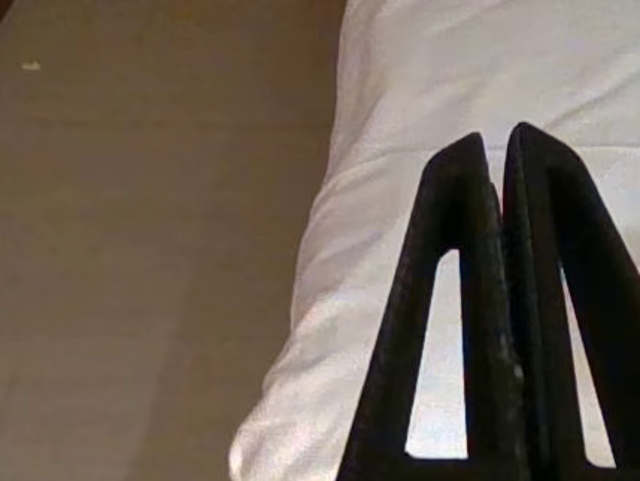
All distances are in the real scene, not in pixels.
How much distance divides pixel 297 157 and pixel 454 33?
2.526 ft

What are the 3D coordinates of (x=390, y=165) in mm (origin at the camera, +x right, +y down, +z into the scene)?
(39, -40, 516)

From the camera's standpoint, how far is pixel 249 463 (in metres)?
0.492

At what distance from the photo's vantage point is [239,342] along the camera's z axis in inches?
45.43

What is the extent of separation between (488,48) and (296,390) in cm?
23.9

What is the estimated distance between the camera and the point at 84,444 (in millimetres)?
1092

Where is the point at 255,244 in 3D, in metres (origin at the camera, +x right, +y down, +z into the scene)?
(-0.078, 0.005, 1.252)

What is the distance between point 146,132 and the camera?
1.416 m

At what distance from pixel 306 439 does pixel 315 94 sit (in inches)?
39.73

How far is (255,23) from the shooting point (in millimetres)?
1556

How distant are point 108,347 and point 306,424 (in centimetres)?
74.8

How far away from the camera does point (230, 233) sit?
126.8 cm

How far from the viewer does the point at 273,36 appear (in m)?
1.528

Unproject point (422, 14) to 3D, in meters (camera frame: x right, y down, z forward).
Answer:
(0.067, -0.143, 0.608)

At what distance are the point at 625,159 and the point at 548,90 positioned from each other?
68mm

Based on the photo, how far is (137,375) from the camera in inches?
44.98

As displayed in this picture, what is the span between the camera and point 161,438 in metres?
1.086
